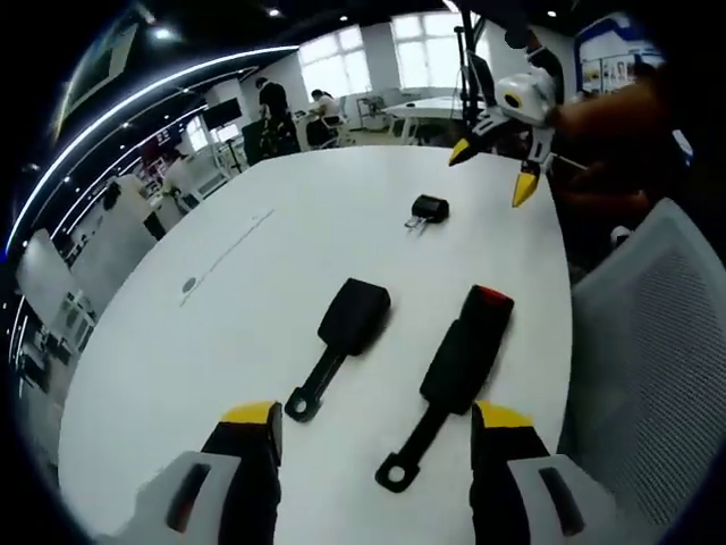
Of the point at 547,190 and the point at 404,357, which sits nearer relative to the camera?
the point at 404,357

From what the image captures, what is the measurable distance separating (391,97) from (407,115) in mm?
2207

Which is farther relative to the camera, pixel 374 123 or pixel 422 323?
pixel 374 123

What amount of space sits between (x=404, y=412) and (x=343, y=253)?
9.00 inches

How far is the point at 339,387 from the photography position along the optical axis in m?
0.212

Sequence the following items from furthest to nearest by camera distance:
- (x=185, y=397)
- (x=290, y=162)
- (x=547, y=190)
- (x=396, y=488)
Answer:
(x=290, y=162) → (x=547, y=190) → (x=185, y=397) → (x=396, y=488)

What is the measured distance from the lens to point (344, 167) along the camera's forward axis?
593mm

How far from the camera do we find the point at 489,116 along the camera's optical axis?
0.266m

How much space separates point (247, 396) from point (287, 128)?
294.2 cm

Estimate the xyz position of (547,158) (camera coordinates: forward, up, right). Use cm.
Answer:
(22.5, 17.9, 23.4)

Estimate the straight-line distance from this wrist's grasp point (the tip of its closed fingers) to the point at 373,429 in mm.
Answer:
90

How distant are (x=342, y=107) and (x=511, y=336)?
16.006 feet

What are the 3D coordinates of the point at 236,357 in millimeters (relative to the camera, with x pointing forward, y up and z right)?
(249, -81, -167)

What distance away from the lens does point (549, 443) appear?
0.448 ft

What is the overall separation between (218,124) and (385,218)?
125.54 inches

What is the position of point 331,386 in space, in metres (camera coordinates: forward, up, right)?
(0.214, -0.092, -0.040)

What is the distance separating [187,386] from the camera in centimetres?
22.7

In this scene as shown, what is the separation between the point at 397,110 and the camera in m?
1.674

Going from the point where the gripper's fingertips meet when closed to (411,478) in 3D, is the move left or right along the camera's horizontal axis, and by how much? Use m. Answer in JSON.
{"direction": "right", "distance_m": 0.026}

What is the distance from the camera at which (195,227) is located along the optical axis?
56.1cm

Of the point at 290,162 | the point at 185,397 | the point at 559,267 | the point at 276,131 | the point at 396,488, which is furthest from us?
the point at 276,131

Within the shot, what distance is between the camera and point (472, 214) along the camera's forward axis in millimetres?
358

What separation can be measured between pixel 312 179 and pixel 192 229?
15.91 inches

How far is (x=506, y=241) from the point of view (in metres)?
0.304

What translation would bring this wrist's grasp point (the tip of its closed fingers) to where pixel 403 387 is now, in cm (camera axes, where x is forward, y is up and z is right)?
(8.8, -2.9, 2.3)

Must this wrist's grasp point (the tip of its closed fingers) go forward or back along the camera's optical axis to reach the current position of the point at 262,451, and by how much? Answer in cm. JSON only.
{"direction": "back", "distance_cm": 5.0}

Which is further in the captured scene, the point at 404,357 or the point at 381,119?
the point at 381,119
